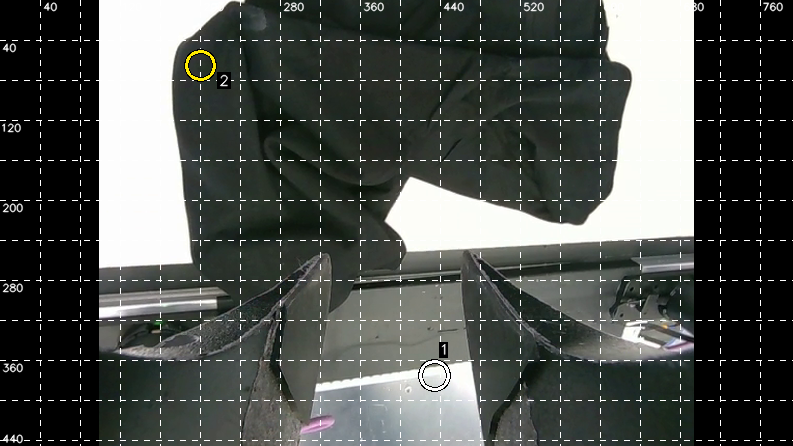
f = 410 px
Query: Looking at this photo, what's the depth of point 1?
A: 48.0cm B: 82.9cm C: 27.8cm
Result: A
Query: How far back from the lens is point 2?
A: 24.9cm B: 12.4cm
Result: A
